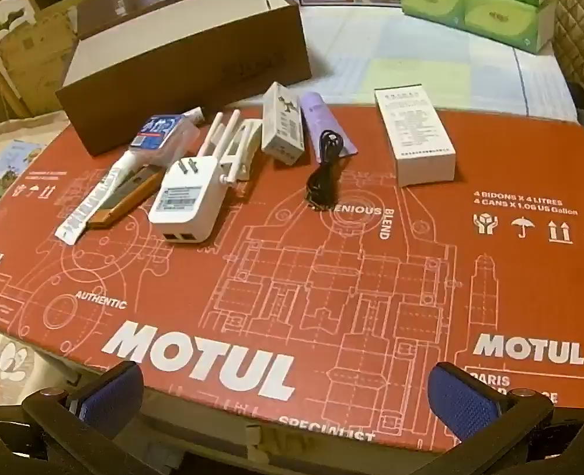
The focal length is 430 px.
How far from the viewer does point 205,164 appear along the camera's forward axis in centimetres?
43.4

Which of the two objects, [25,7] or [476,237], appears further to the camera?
[25,7]

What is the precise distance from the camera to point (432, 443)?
257 mm

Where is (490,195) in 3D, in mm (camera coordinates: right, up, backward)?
(192, 42, -393)

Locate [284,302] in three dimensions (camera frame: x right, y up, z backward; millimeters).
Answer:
(-6, -53, -356)

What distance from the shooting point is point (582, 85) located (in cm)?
70.3

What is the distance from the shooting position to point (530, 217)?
36.5cm

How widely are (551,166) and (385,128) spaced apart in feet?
0.611

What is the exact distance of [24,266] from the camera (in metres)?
0.453

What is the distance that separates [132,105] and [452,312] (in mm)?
469

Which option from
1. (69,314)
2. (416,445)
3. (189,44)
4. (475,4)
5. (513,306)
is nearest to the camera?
(416,445)

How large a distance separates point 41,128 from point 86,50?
848 mm

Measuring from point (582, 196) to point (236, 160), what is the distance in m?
0.357

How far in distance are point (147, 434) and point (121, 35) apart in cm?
78.2

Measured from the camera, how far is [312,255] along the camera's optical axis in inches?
15.17

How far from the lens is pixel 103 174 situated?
1.786 ft

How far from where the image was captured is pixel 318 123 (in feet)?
1.616

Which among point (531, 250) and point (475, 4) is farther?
point (475, 4)

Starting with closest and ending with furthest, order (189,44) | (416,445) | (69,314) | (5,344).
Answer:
1. (416,445)
2. (69,314)
3. (189,44)
4. (5,344)

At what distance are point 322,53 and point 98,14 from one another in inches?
41.77

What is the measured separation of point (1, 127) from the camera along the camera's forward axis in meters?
1.457

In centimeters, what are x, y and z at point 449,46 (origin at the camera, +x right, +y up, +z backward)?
(24.6, 30.1, -61.0)
